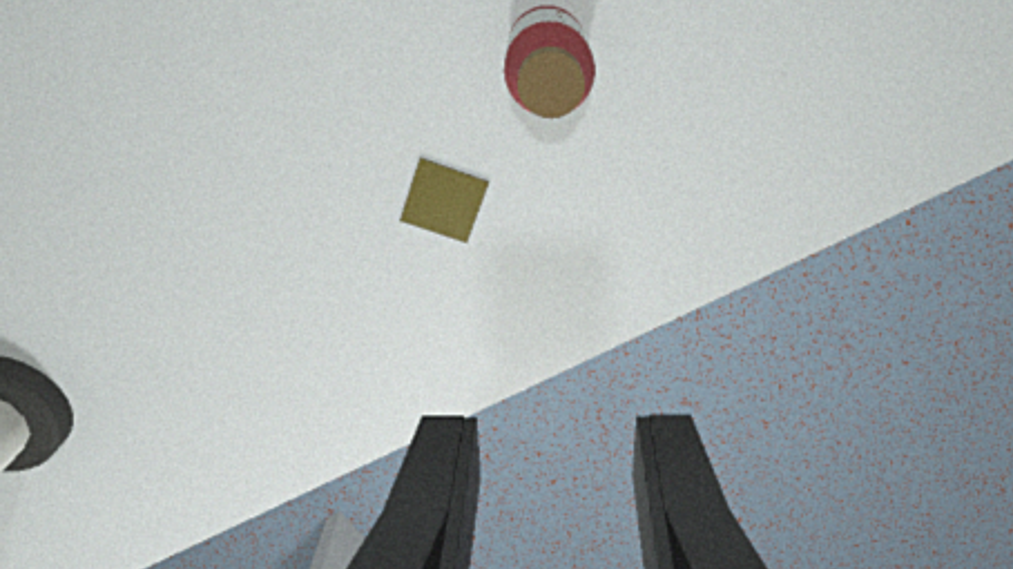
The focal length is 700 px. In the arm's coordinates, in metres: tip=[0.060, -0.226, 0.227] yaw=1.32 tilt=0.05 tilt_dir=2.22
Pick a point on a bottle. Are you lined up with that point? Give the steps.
Bottle: at (547, 63)
Spot straight below the gripper: (541, 88)
Error right in the picture ≈ 0.002 m
Error up in the picture ≈ 0.011 m
Picture right, in the arm's axes = (cos(yaw), sin(yaw)) = (cos(1.32), sin(1.32)) = (0.248, 0.969)
Picture up, in the arm's axes = (-sin(yaw), cos(yaw)) = (-0.969, 0.248)
Move = error right × picture right + error up × picture up = 0.002 × (0.248, 0.969) + 0.011 × (-0.969, 0.248) = (-0.010, 0.005) m
Goal = tip + move = (0.060, -0.226) + (-0.010, 0.005) = (0.050, -0.221) m
Length of the move = √((-0.010)² + 0.005²) = 0.011 m
Lined up (within 0.02 m)? 0.011 < 0.02, so yes
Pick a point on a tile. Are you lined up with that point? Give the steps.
Tile: at (442, 199)
Spot straight below the gripper: (541, 88)
Error right in the picture ≈ -0.062 m
Error up in the picture ≈ -0.091 m
Picture right, in the arm's axes = (cos(yaw), sin(yaw)) = (cos(1.32), sin(1.32)) = (0.248, 0.969)
Picture up, in the arm's axes = (-sin(yaw), cos(yaw)) = (-0.969, 0.248)
Move = error right × picture right + error up × picture up = -0.062 × (0.248, 0.969) + (-0.091) × (-0.969, 0.248) = (0.073, -0.083) m
Goal = tip + move = (0.060, -0.226) + (0.073, -0.083) = (0.133, -0.309) m
Length of the move = √(0.073² + (-0.083)²) = 0.111 m
Lined up (within 0.02 m)? 0.111 ≥ 0.02, so no
